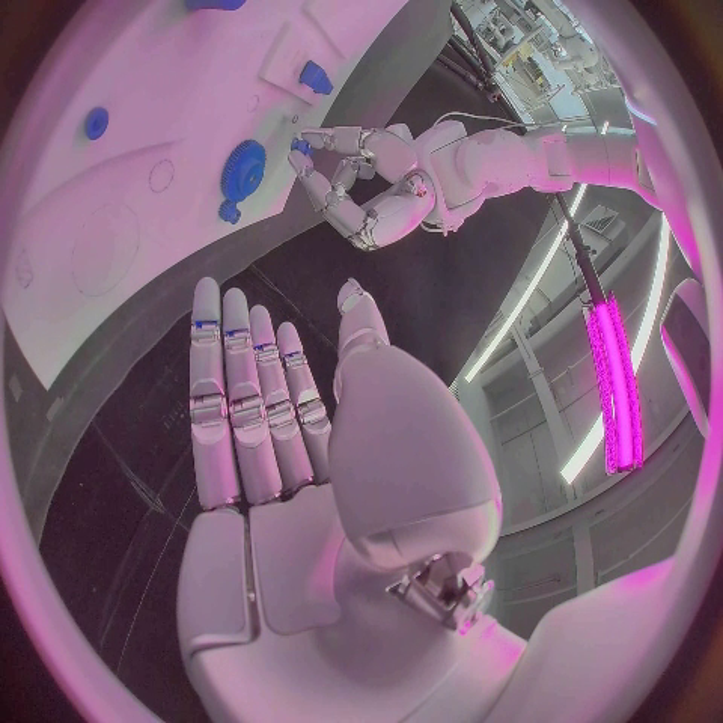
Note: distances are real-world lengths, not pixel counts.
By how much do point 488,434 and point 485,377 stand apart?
0.74m

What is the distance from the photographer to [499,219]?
74.2 cm

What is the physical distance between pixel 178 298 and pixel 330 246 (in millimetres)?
721

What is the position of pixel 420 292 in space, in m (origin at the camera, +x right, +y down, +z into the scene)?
(0.329, -0.270, 0.952)

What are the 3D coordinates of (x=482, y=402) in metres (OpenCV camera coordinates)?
(1.673, 0.436, 2.325)

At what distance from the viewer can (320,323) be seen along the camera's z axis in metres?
1.00

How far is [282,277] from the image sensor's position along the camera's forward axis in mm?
904

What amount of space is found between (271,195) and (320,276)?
0.64 metres

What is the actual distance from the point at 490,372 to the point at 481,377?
151 mm

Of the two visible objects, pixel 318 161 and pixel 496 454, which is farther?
pixel 496 454

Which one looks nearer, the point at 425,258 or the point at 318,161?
the point at 318,161

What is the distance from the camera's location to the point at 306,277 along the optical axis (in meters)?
0.92

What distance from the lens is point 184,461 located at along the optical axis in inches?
19.95

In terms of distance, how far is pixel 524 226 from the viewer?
0.74 meters

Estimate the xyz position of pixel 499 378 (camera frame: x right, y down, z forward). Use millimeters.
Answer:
(2006, 195, 2395)

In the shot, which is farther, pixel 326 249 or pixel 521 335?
pixel 521 335

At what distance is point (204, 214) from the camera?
0.17m

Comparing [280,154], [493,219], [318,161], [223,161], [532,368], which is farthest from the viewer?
[532,368]

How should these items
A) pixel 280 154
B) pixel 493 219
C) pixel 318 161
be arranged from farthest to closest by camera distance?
pixel 493 219
pixel 318 161
pixel 280 154

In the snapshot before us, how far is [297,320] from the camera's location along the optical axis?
0.94m

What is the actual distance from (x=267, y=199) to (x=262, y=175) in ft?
0.31

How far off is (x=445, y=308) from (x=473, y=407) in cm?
155.0

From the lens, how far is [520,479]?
1.65 meters
